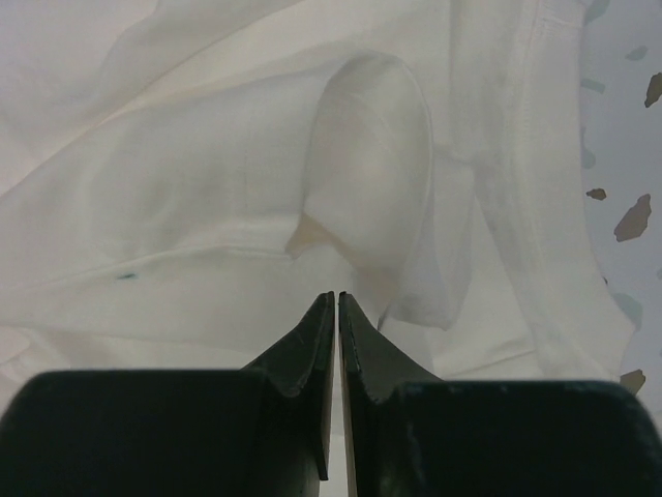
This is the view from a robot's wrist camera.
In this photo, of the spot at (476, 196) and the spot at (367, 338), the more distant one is the spot at (476, 196).
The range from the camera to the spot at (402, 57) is 15.5cm.
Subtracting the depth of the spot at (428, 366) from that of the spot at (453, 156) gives -2.9cm.
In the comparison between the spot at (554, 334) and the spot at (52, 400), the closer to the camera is the spot at (52, 400).
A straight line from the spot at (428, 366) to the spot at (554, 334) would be 6.3cm long.
